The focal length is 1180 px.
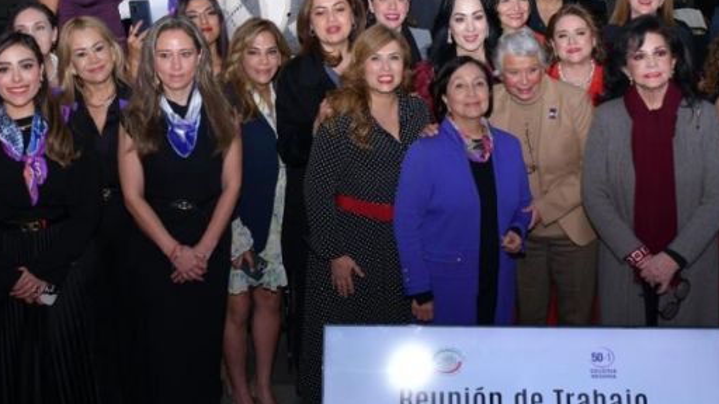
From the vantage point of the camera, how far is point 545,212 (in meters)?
5.08

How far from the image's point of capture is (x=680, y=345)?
3641mm

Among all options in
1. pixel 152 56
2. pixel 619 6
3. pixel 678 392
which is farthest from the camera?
pixel 619 6

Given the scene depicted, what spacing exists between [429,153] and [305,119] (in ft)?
2.69

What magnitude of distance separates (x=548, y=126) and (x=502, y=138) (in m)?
0.41

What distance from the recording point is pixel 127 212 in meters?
4.77

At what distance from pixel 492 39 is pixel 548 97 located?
0.63m

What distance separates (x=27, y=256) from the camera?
4442mm

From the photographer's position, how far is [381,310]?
5048mm

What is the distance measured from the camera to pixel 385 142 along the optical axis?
4836 millimetres

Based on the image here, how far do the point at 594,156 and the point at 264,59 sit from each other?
152cm

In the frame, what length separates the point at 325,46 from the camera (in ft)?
17.7

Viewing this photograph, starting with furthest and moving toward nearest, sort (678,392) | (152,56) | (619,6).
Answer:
(619,6)
(152,56)
(678,392)

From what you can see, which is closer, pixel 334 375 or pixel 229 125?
pixel 334 375

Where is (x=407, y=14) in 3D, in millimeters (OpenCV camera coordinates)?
(266, -1029, 6454)

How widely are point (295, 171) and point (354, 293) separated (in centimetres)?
68

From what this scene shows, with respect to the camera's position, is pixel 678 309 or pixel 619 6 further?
pixel 619 6

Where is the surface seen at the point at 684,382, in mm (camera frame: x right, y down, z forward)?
(993, 551, 3606)

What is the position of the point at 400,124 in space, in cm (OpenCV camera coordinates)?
(17, -32, 489)

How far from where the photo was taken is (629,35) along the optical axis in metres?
4.71

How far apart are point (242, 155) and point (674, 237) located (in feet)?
5.96

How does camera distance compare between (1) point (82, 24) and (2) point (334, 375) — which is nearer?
(2) point (334, 375)

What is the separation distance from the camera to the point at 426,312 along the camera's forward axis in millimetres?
4792
